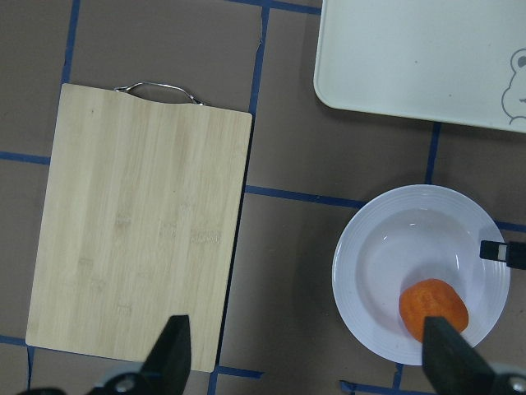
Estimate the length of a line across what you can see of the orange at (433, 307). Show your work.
True size ≈ 7.0 cm
Edges: (402, 316), (462, 300)
Apparent size = sqrt((462 - 402)^2 + (316 - 300)^2) = 62 px
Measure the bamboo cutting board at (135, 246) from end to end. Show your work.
True size ≈ 32.5 cm
Edges: (118, 358), (157, 103)
Apparent size = sqrt((157 - 118)^2 + (358 - 103)^2) = 258 px
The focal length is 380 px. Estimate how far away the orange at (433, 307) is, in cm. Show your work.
Distance = focal length * true size / apparent size = 380 * 7.0 / 62 = 42.9 cm
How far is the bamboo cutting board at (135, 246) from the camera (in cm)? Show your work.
Distance = focal length * true size / apparent size = 380 * 32.5 / 258 = 47.9 cm
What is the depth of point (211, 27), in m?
0.489
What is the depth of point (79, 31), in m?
0.486
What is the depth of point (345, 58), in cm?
49.1
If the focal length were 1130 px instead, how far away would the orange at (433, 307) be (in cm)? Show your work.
Distance = focal length * true size / apparent size = 1130 * 7.0 / 62 = 127.6 cm
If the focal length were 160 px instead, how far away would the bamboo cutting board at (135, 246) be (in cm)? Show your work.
Distance = focal length * true size / apparent size = 160 * 32.5 / 258 = 20.2 cm
